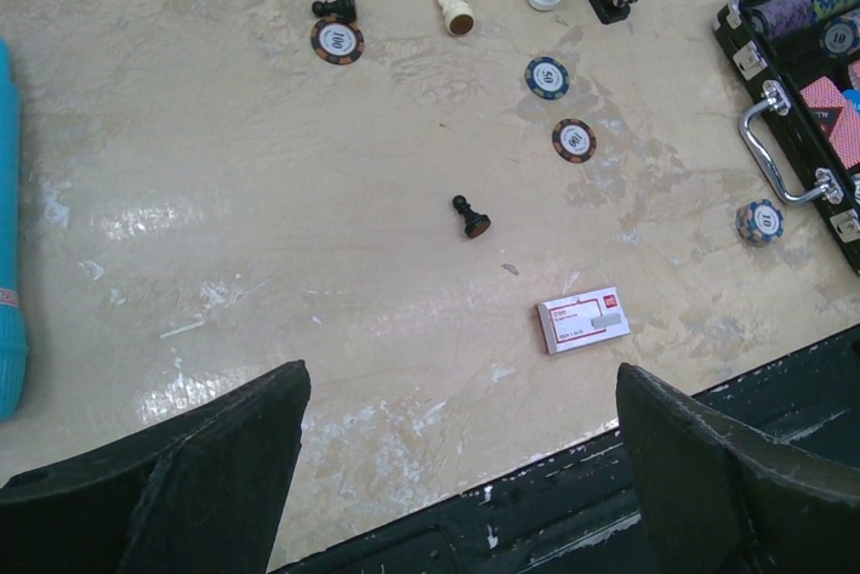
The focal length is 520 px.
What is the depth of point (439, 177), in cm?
40.1
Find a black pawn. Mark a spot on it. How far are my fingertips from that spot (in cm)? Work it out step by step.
Where the fingertips would meet: pixel (462, 373), depth ≈ 14.8 cm
Black pawn: pixel (477, 221), depth ≈ 38.4 cm
Forward = object depth - fingertip depth = 38.4 - 14.8 = 23.6 cm
Right of the fingertips ≈ -0.2 cm
Down from the fingertips ≈ -7.3 cm
Total distance = sqrt(forward^2 + right^2 + down^2) = sqrt(23.6^2 + (-0.2)^2 + (-7.3)^2) = 24.7 cm
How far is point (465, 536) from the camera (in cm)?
35.1
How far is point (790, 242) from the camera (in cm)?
49.1
